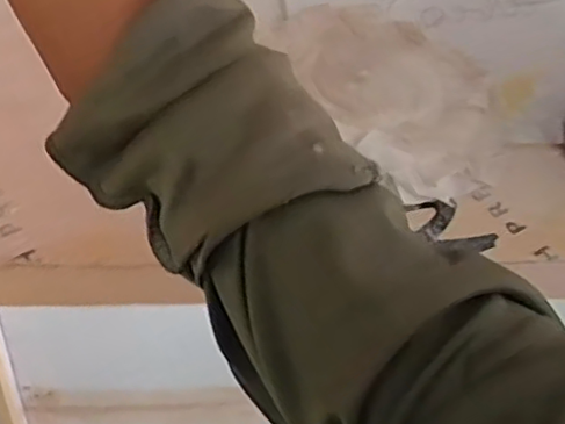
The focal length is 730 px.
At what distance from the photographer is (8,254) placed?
0.397 metres

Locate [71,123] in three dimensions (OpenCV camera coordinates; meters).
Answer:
(-0.078, -0.033, 0.264)

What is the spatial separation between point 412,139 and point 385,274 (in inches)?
9.69

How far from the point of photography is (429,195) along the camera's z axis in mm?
448

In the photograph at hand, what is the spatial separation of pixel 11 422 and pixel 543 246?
2.615 feet

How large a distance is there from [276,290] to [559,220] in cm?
28.2

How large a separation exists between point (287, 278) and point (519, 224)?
257 mm

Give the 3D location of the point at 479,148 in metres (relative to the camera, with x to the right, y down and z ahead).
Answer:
(0.128, -0.042, 0.475)

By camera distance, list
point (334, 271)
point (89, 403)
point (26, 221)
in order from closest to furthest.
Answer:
point (334, 271) → point (26, 221) → point (89, 403)

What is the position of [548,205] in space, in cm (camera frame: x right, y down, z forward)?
(16.8, -0.5, 46.6)

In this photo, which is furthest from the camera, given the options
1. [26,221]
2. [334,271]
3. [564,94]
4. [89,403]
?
[89,403]

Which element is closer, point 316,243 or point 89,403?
point 316,243

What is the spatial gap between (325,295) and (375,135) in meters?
0.221

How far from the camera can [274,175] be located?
236 mm

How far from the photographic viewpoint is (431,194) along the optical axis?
0.448m

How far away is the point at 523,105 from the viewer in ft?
1.645

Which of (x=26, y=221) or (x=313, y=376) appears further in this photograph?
(x=26, y=221)

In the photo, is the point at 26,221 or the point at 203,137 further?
the point at 26,221

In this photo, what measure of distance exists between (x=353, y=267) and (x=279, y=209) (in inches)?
1.17

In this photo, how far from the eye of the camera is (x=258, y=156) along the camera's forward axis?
9.40 inches

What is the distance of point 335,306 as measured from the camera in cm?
23.3

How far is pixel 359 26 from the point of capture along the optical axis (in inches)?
21.22

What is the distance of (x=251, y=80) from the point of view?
25.1 centimetres
